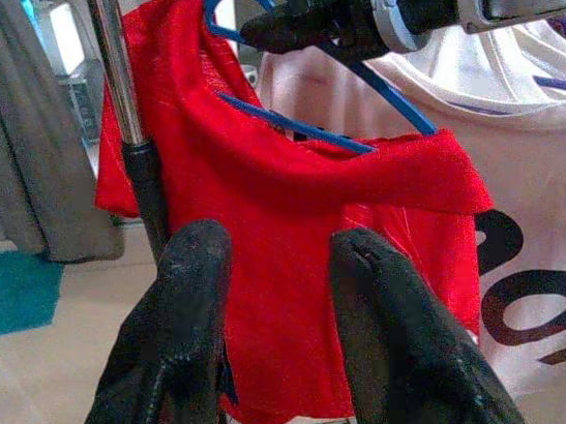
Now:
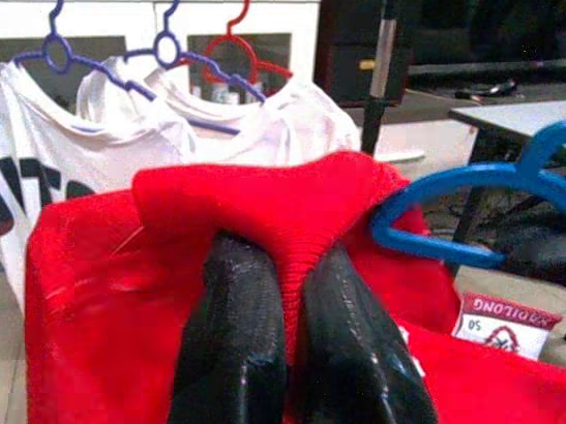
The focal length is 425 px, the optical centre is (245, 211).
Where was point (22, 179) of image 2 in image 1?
hidden
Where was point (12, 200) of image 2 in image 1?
hidden
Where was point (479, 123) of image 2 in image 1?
out of view
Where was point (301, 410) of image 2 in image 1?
on the gripper
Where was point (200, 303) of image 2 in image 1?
on the gripper
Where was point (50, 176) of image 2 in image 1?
hidden
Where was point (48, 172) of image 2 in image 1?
hidden
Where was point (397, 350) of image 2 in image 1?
on the gripper
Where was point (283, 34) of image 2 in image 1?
out of view
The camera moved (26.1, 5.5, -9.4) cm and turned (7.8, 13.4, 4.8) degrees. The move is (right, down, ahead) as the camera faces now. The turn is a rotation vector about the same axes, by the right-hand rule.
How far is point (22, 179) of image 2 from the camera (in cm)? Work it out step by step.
In image 1: hidden, so can't triangulate
Depth by eye ≈ 52.6 cm
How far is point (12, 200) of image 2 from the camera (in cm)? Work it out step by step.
In image 1: hidden, so can't triangulate
Depth by eye ≈ 54.6 cm
